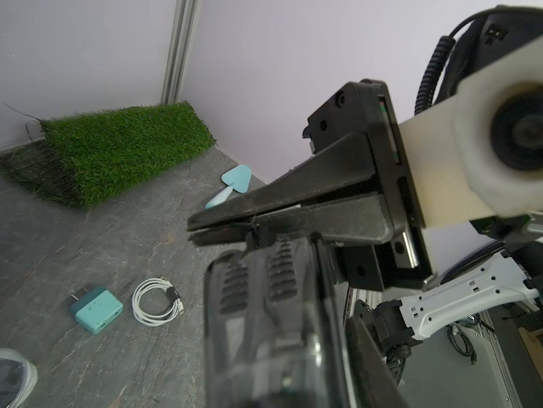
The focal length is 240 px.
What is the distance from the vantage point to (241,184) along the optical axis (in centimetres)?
66.0

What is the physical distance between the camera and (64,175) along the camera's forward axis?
47.3 cm

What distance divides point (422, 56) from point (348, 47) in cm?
16.2

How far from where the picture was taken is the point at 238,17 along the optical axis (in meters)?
0.593

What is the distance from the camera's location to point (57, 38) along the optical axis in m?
0.457

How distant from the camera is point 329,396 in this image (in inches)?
2.01

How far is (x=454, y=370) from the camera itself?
58.0cm

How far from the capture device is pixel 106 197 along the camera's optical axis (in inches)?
19.04

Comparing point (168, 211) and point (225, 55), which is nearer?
point (168, 211)

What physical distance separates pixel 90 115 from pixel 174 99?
27.6 cm

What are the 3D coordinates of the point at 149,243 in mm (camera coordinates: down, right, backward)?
(67, -221, -473)

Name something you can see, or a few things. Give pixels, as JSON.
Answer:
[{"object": "black-rimmed clear case", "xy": [270, 320]}]

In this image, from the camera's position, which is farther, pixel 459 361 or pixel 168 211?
pixel 459 361

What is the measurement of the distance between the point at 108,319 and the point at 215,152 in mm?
462

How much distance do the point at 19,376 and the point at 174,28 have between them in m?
0.691

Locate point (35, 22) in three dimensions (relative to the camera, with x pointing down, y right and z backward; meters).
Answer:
(-0.270, -0.370, -0.421)

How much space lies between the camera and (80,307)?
13.92 inches

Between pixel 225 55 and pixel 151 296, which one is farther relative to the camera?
pixel 225 55
